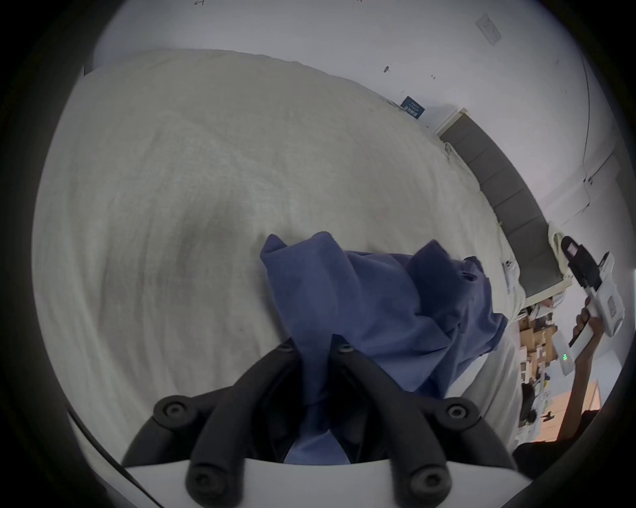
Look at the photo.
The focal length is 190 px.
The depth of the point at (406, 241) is 0.230 meters.
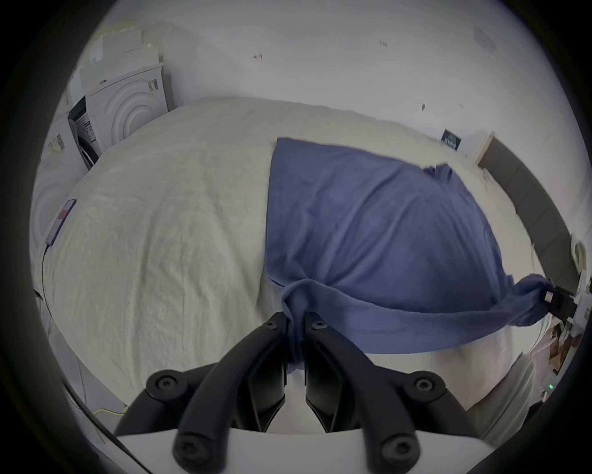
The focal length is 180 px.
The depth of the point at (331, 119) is 0.568 meters.
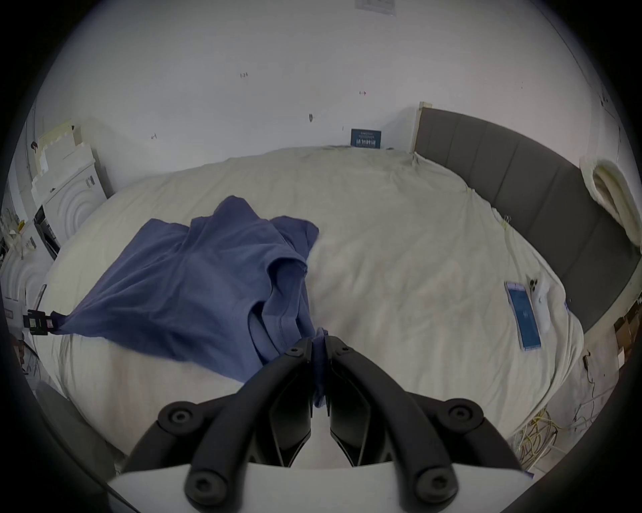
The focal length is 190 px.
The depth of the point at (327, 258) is 0.325 meters.
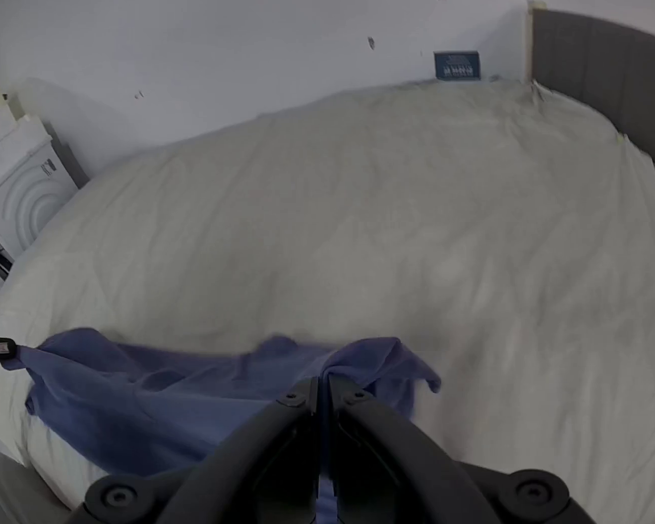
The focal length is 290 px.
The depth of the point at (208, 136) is 0.938 meters.
